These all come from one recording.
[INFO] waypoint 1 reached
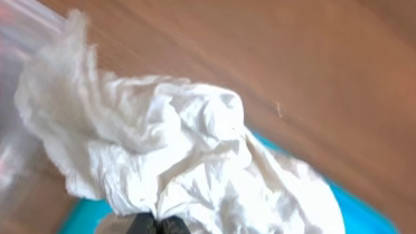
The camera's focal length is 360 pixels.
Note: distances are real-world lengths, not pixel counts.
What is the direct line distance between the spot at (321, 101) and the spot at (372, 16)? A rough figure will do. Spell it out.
Five inches

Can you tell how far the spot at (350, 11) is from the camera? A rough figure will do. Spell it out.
Sixteen inches

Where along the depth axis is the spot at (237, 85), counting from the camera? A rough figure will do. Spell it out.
Fourteen inches

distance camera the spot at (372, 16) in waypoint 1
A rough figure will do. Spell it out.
Sixteen inches

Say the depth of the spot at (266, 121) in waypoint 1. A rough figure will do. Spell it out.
Fourteen inches

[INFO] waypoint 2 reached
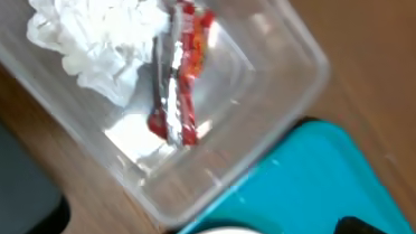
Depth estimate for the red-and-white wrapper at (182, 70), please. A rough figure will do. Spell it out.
Thirteen inches

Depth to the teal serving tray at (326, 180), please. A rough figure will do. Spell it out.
Eighteen inches

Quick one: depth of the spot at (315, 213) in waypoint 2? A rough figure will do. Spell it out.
Eighteen inches

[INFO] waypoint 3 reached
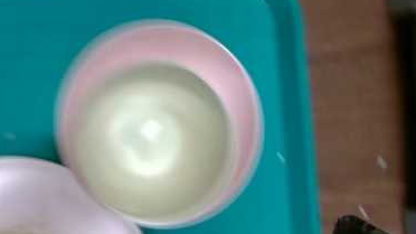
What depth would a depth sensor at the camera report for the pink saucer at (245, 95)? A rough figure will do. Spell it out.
Nine inches

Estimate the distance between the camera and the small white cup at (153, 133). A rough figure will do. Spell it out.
Ten inches

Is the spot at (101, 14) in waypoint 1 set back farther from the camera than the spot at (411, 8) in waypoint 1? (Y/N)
N

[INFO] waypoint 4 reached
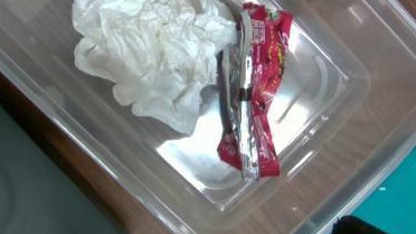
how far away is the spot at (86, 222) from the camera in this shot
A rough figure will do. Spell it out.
Twelve inches

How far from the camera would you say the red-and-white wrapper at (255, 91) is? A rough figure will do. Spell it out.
Eleven inches

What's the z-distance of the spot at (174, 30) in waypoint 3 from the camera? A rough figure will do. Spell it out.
Eight inches

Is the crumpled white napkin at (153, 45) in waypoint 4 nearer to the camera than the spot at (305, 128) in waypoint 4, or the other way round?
The crumpled white napkin at (153, 45) in waypoint 4

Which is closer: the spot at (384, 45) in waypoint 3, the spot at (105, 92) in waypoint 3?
The spot at (105, 92) in waypoint 3

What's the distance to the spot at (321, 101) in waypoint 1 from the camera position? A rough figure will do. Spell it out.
Fifteen inches

